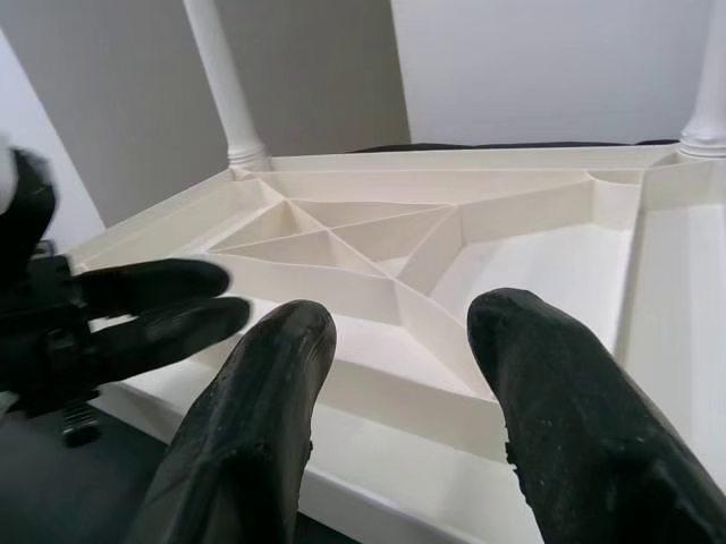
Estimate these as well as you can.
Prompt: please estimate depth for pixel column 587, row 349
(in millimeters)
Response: I'd estimate 69 millimeters.

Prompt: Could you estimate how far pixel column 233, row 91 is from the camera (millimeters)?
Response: About 514 millimeters from the camera.

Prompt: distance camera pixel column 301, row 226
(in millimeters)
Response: Approximately 390 millimeters.

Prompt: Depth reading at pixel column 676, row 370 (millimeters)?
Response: 182 millimeters or so.

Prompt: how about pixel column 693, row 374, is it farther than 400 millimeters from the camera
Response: nope

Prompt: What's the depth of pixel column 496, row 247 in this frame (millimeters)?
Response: It's about 309 millimeters away.

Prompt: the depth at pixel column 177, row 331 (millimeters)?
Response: 182 millimeters, roughly.

